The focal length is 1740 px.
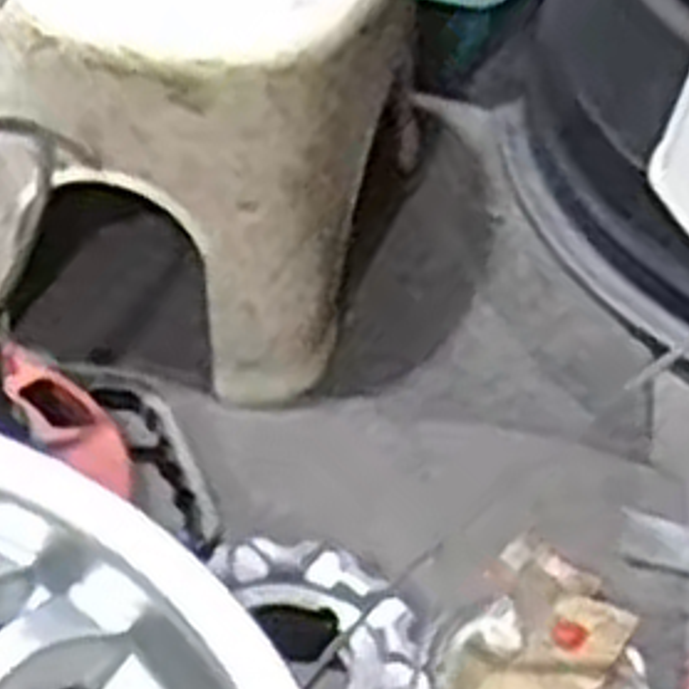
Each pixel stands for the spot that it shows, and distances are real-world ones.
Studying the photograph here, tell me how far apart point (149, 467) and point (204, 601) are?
1.028 ft

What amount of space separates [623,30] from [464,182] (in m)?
0.160

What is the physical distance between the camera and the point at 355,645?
86.9 cm

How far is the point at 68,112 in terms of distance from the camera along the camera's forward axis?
0.909 m

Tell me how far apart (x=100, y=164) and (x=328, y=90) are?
4.96 inches

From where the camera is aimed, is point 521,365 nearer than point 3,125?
No

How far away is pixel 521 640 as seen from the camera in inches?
30.05

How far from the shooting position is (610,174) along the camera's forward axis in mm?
1082

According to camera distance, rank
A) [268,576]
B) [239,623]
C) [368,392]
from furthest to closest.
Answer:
[368,392] → [268,576] → [239,623]

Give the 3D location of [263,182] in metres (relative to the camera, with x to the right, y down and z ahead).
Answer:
(-0.043, -0.085, 0.925)

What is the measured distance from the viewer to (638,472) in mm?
1017

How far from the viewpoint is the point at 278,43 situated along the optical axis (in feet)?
2.952

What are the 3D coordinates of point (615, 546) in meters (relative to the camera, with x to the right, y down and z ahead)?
(0.149, 0.112, 0.974)

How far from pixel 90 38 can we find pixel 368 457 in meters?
0.278

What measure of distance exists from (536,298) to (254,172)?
24.5cm

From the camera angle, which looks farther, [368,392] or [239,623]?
[368,392]

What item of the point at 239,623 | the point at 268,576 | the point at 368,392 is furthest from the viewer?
the point at 368,392

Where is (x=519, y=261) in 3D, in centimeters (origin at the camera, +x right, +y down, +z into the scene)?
(10.8, -5.1, 110.9)

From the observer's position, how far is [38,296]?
1042 mm

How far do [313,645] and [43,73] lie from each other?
325 mm

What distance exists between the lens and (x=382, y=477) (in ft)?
3.201

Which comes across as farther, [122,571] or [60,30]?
[60,30]

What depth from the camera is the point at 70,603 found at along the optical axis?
669mm
